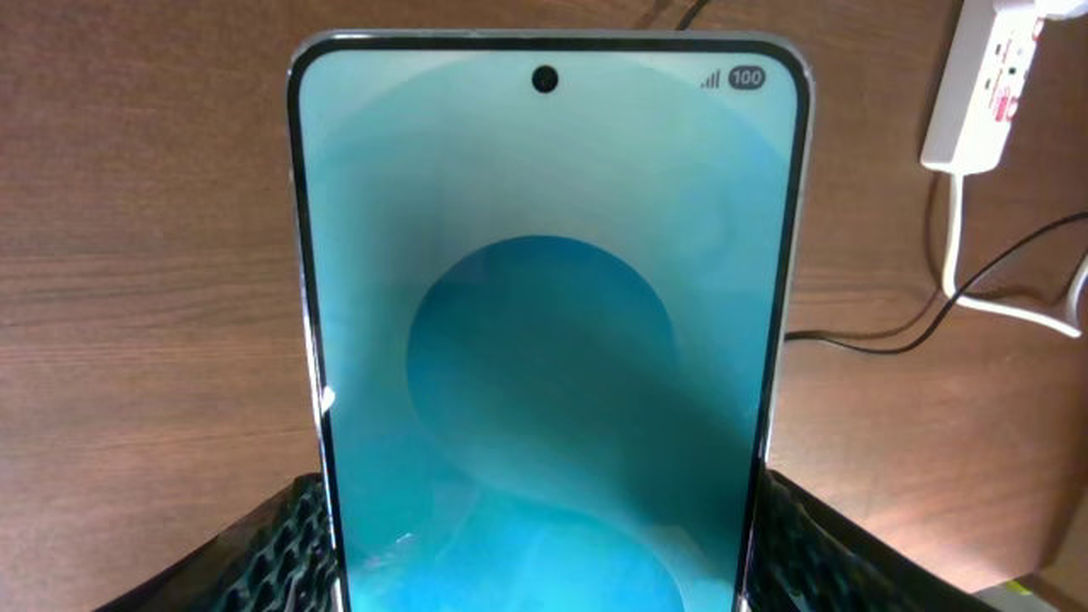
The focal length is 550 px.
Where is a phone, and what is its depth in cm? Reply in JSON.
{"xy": [549, 175], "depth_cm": 7.6}
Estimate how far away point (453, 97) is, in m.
0.07
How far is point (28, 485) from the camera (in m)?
0.26
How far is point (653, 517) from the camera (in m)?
0.09
